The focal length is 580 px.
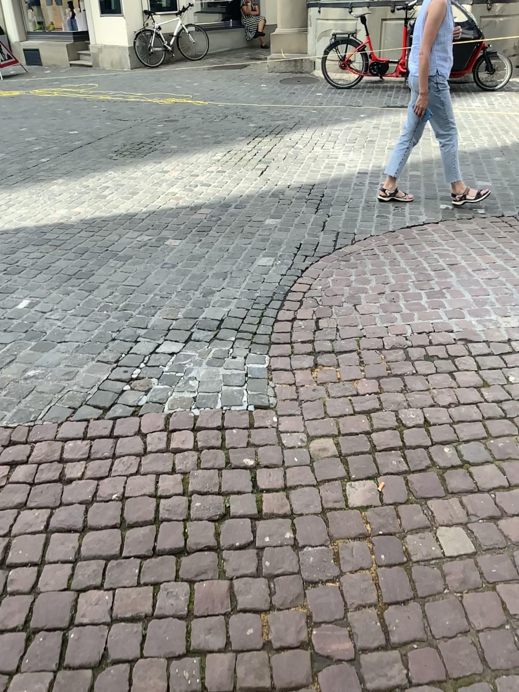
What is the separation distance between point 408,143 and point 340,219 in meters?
0.77

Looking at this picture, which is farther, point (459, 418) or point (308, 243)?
point (308, 243)

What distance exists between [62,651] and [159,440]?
2.68ft

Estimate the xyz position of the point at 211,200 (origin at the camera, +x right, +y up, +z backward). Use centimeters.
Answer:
(-37, 108, -450)

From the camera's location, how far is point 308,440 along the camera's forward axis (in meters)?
2.14

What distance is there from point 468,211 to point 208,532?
3214 mm

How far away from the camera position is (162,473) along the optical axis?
2.02 metres

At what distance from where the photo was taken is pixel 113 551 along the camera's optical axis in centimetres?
173

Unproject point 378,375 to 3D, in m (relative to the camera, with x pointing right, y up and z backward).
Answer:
(0.51, -0.16, -2.45)

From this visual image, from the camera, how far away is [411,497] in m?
1.86

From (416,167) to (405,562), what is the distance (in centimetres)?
404

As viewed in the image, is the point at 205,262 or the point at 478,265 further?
the point at 205,262

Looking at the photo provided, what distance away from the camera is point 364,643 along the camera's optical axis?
1.47 meters

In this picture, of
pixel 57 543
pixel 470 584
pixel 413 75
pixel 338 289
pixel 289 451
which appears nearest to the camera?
pixel 470 584

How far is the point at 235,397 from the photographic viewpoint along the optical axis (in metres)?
2.36

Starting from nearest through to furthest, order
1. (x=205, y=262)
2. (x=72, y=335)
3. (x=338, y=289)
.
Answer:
(x=72, y=335) < (x=338, y=289) < (x=205, y=262)

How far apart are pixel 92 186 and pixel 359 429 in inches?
147

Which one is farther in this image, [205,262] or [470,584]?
[205,262]

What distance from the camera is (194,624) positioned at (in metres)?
1.52

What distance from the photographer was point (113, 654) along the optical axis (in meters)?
1.46

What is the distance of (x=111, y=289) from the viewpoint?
3.26 meters

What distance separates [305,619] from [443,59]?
360 cm

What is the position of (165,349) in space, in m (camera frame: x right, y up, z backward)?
(-0.44, -0.05, -2.70)
